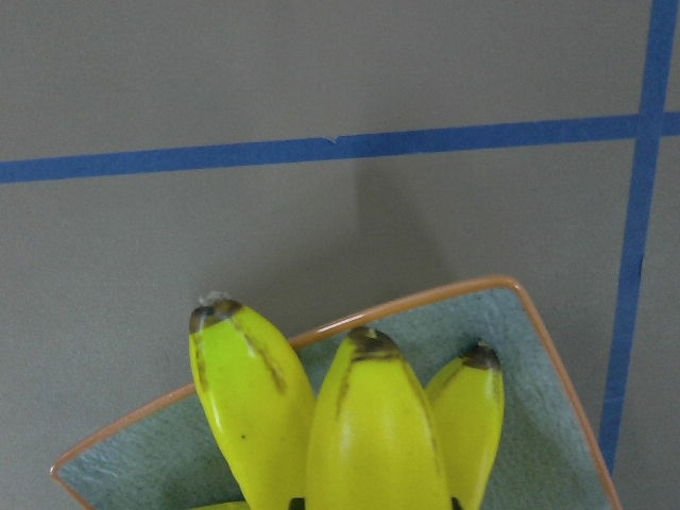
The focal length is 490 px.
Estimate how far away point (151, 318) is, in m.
0.255
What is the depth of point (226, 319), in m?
0.169
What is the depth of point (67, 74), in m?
0.215
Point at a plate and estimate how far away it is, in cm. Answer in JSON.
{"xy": [154, 459], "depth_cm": 21.8}
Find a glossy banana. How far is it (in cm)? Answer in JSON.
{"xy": [253, 388], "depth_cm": 16.4}
